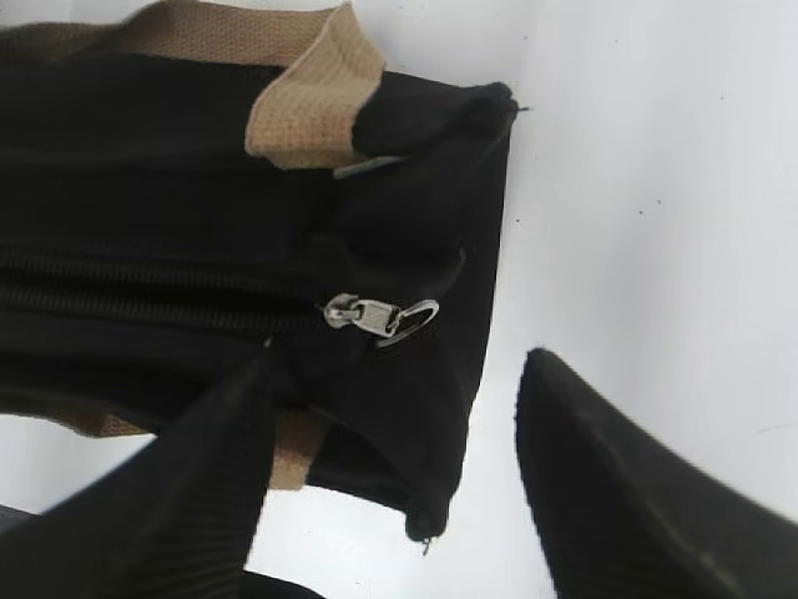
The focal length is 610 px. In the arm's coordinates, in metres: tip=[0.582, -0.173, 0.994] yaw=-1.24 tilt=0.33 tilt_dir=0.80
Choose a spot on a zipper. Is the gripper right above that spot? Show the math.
Zipper: pixel (380, 315)
Spot straight below the gripper: (422, 336)
Offset right in the image ≈ -0.009 m
Offset up in the image ≈ 0.010 m
Image right, in the arm's axes = (cos(yaw), sin(yaw)) = (cos(-1.24), sin(-1.24)) = (0.325, -0.946)
Image up, in the arm's axes = (-sin(yaw), cos(yaw)) = (0.946, 0.325)
Move = offset right × image right + offset up × image up = -0.009 × (0.325, -0.946) + 0.010 × (0.946, 0.325) = (0.007, 0.012) m
Goal = tip + move = (0.582, -0.173) + (0.007, 0.012) = (0.589, -0.161) m
Length of the move = √(0.007² + 0.012²) = 0.014 m
Lined up (within 0.02 m)? 0.014 < 0.02, so yes
